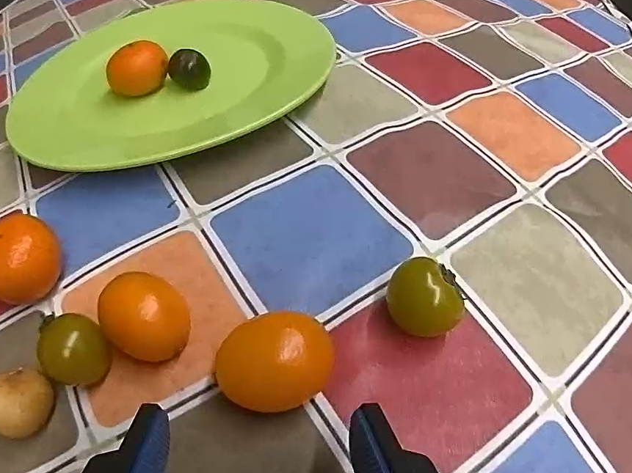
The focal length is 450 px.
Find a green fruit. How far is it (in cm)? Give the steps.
Pixel: (426, 301)
Edge pixels: (406, 261), (440, 335)
Size in the image = sqrt((440 - 406)**2 + (335 - 261)**2) = 81 px
Actual size ~ 2.8 cm
Distance = focal length * actual size / size in the image = 450 * 2.8 / 81 = 15.6 cm
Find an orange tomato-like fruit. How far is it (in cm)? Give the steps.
Pixel: (274, 361)
Edge pixels: (215, 362), (333, 362)
Size in the image = 333 - 215 = 118 px
Actual size ~ 3.7 cm
Distance = focal length * actual size / size in the image = 450 * 3.7 / 118 = 14.1 cm
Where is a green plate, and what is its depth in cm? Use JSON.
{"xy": [271, 53], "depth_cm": 27.3}
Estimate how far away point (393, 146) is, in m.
0.220
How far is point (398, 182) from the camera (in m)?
0.205
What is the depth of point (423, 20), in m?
0.312
